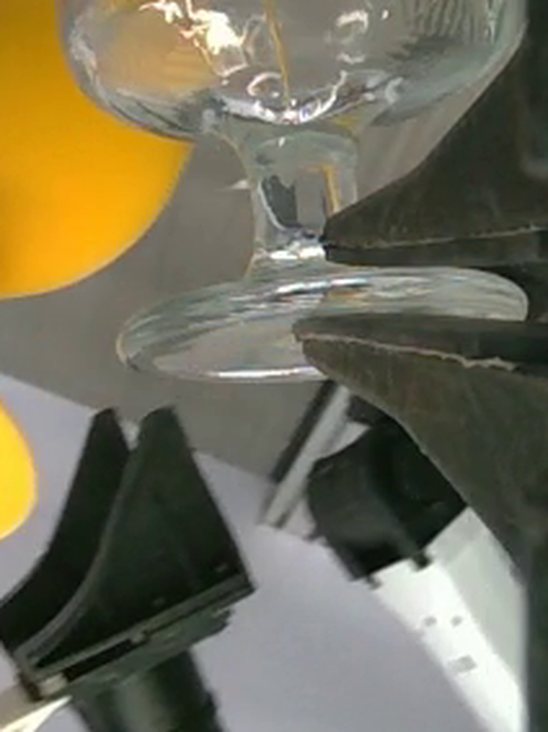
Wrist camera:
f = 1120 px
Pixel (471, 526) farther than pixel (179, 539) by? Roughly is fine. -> 15 cm
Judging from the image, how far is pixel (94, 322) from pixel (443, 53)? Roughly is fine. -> 68 cm
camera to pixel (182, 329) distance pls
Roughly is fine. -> 15 cm
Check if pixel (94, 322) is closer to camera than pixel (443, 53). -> nope
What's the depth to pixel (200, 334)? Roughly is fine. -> 15 cm
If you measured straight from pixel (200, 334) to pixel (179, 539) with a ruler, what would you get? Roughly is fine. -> 35 cm
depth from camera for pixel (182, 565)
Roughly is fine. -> 49 cm
